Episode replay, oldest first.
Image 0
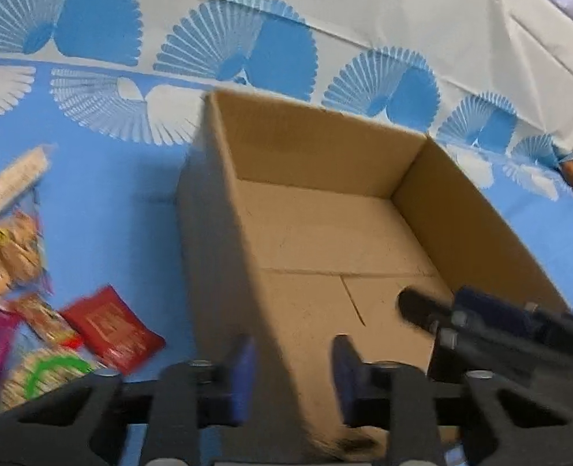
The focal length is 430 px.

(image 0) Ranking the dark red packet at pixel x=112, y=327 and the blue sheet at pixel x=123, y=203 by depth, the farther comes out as the blue sheet.
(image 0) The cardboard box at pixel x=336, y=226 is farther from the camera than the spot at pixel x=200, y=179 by 133mm.
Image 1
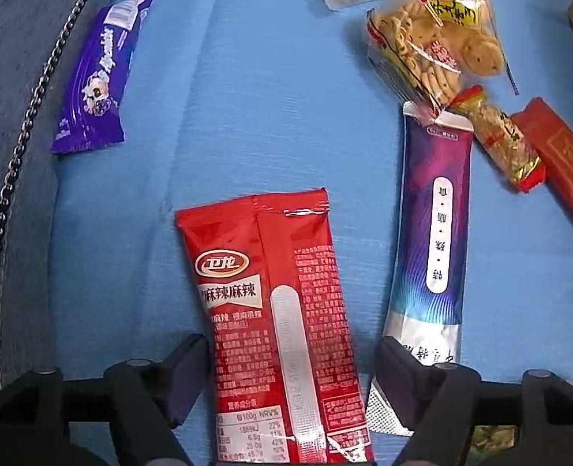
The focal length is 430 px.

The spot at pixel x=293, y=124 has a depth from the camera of 203mm.
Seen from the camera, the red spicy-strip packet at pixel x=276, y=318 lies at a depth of 153mm.
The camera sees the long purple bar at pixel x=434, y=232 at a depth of 175mm.
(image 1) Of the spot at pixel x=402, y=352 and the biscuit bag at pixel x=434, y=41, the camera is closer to the spot at pixel x=402, y=352.
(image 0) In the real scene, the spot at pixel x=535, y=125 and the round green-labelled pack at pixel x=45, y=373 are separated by 1102mm, point to point.
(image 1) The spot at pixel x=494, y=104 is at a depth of 207mm.
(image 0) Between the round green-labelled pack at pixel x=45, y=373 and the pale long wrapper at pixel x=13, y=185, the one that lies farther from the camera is the pale long wrapper.
